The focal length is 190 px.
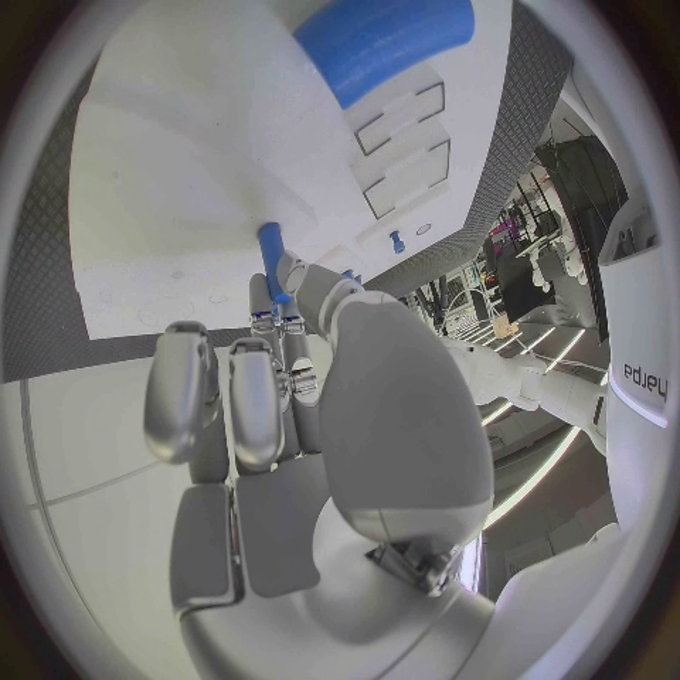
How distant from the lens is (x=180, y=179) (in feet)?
0.22

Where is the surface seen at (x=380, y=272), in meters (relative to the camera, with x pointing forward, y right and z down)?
(0.337, 0.087, -0.098)

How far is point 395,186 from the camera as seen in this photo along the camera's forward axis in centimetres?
11.8

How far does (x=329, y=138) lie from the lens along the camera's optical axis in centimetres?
8.7

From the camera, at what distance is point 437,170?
0.356 ft

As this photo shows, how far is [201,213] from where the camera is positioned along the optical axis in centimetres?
9.1

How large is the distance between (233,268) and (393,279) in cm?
35.5

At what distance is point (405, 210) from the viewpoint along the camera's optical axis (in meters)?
0.17

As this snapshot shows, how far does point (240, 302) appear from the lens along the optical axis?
22.3cm

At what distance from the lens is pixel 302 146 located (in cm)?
8.7

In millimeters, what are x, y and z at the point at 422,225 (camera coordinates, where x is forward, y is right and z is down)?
(213, 115, -117)

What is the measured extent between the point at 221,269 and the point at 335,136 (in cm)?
12.4

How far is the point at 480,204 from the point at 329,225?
0.25m

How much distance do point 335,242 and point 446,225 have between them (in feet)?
0.61

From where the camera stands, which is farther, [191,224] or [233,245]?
[233,245]

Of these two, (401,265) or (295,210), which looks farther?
(401,265)

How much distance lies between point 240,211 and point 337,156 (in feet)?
0.23

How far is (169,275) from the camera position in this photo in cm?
11.5

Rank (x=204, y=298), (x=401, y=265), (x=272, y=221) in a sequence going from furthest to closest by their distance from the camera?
1. (x=401, y=265)
2. (x=204, y=298)
3. (x=272, y=221)

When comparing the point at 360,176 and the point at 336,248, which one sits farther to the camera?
the point at 336,248

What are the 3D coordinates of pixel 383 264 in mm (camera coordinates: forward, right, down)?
(297, 82, -99)

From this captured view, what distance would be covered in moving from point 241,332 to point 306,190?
0.29m

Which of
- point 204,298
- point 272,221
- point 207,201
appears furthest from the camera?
point 204,298
